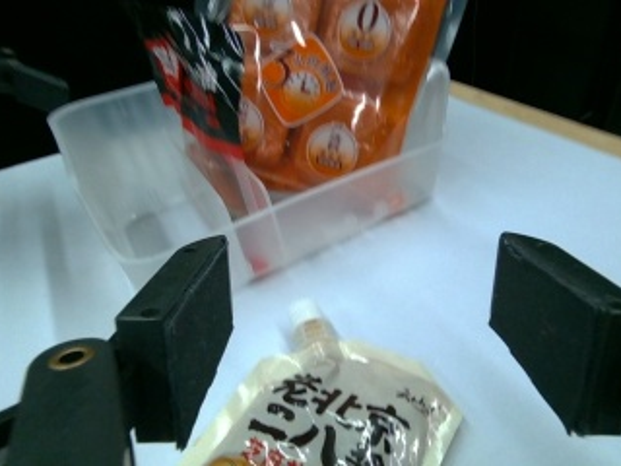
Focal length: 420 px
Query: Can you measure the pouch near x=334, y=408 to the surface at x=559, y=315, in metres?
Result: 0.118 metres.
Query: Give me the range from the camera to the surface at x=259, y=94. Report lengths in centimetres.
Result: 29.0 centimetres.
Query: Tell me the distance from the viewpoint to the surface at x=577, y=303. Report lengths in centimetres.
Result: 6.9 centimetres.
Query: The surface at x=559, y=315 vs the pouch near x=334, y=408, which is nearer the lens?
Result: The surface at x=559, y=315.
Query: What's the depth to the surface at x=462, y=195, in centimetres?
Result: 31.2 centimetres.
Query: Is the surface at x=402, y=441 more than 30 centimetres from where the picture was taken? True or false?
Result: False.
